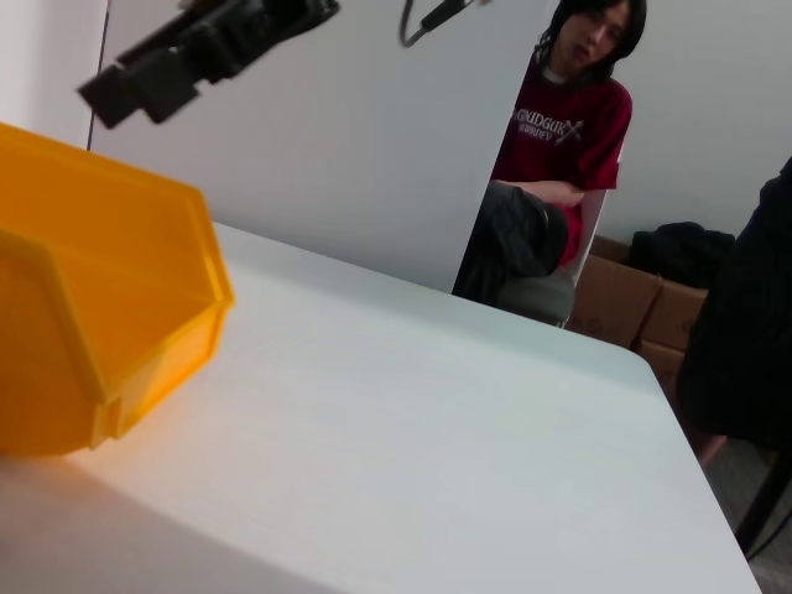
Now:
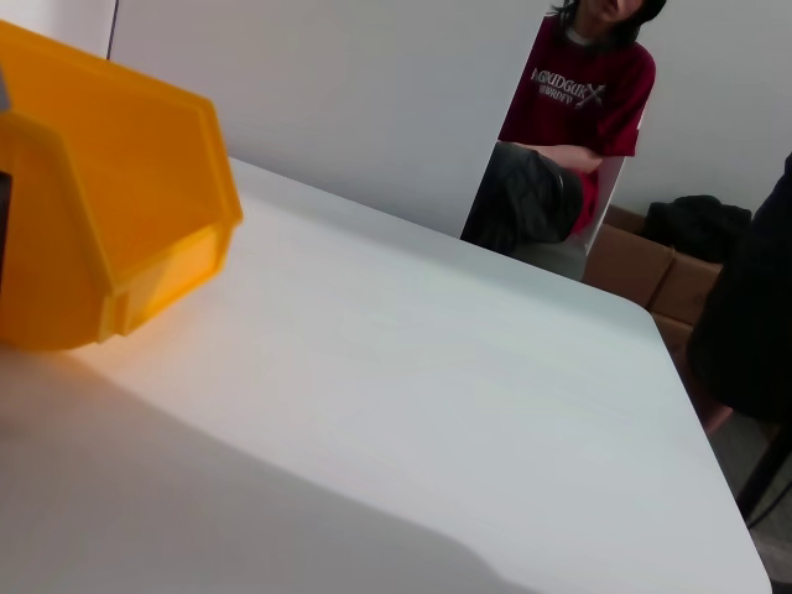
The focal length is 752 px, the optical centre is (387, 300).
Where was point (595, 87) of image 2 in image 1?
[574, 123]
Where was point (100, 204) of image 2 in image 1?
[90, 294]
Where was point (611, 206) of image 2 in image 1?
[596, 236]
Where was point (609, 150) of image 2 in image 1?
[590, 184]
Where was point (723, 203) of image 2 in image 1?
[706, 229]
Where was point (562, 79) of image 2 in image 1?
[540, 117]
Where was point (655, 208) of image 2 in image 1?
[639, 237]
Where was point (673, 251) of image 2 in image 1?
[660, 279]
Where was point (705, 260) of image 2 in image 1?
[692, 286]
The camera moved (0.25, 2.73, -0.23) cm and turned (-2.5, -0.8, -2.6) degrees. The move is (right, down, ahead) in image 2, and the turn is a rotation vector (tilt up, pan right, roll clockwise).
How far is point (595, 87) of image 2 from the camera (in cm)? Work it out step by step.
Same point in image 1: (574, 123)
Lens distortion: small
Corrected for the turn = (574, 123) rotated by (2.5, 0.8, 2.6) degrees = (596, 96)
Shift in y = 96 − 87 = 9 px, too small to triangulate
Depth by eye ≈ 216.9 cm
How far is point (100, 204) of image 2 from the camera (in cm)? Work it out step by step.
Same point in image 1: (90, 294)
Lens distortion: small
Corrected for the turn = (90, 294) rotated by (2.5, 0.8, 2.6) degrees = (103, 248)
Shift in y = 248 − 204 = 44 px
Pixels from centre = 248 − 300 = -52 px
Depth = (focal length × move down − pixels from centre × move ahead) ÷ shift = (752 × 2.73 − (-52) × (-0.23)) ÷ 44 = (2052.96 − 11.96) ÷ 44 = 2041 ÷ 44 = 46.4 cm
